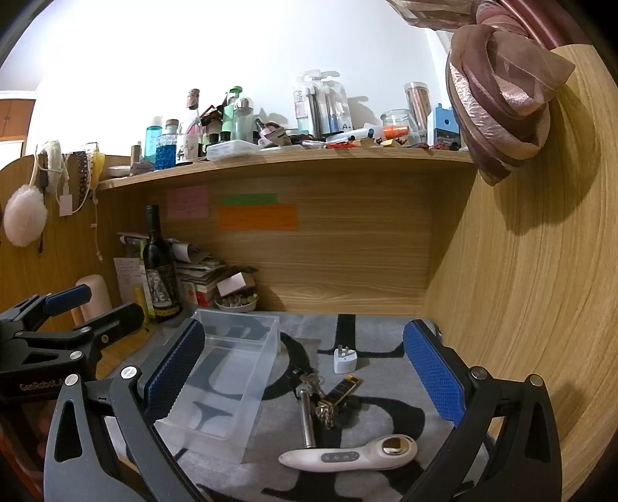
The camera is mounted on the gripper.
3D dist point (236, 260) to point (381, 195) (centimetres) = 38.5
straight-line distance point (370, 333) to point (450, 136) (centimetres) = 40.4
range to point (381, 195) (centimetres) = 49.3
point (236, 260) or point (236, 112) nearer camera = point (236, 112)
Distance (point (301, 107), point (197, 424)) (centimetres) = 59.6
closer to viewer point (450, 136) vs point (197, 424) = point (197, 424)
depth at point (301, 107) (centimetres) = 43.9
